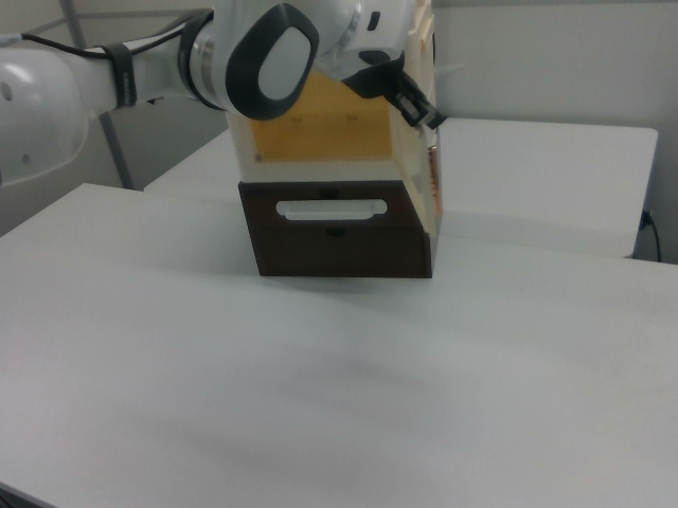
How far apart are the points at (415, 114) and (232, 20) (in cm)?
25.1
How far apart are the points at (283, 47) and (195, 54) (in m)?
0.102
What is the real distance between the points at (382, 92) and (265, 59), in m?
0.185
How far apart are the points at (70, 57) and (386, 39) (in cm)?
30.3
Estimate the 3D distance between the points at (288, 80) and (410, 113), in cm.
18.7
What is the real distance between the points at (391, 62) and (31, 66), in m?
0.380
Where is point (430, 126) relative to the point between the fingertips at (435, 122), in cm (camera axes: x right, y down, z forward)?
-0.8, 0.7, -0.6
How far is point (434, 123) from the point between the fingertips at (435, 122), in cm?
1.6
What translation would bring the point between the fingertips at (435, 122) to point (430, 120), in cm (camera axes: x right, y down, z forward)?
-1.1, 0.2, -2.5
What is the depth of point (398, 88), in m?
0.750
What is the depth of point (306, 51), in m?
0.632
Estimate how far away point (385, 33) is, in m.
0.659
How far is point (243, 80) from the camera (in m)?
0.613
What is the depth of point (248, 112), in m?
0.640
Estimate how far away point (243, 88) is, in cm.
61.8
